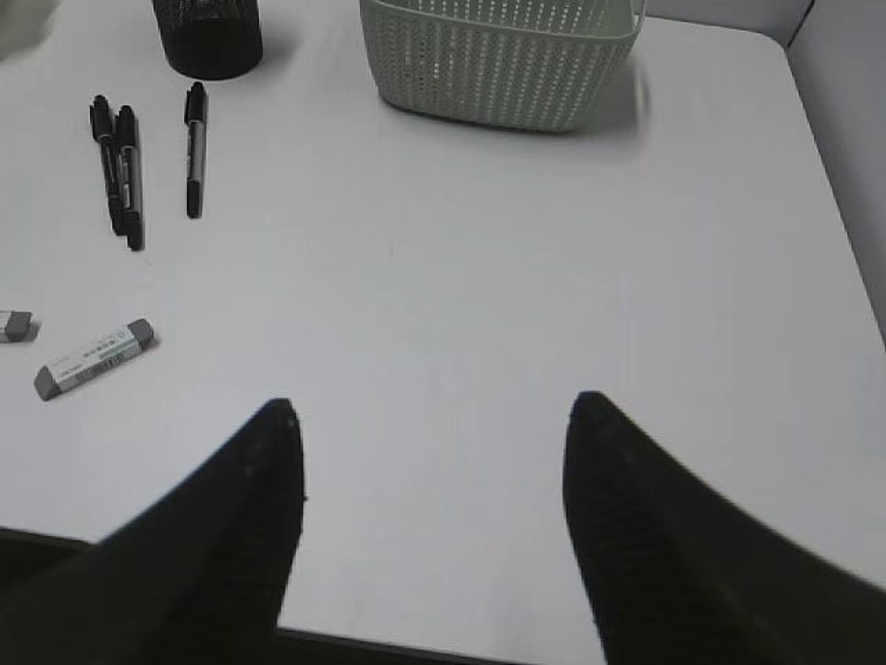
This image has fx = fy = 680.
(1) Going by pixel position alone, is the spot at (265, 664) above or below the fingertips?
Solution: below
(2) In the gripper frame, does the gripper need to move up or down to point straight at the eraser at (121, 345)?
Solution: down
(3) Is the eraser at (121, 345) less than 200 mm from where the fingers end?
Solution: nope
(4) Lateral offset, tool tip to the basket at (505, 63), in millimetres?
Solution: right: 53
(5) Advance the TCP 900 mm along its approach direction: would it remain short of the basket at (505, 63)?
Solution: nope
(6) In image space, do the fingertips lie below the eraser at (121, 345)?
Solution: yep
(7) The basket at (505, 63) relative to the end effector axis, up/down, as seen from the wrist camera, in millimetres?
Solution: up: 32
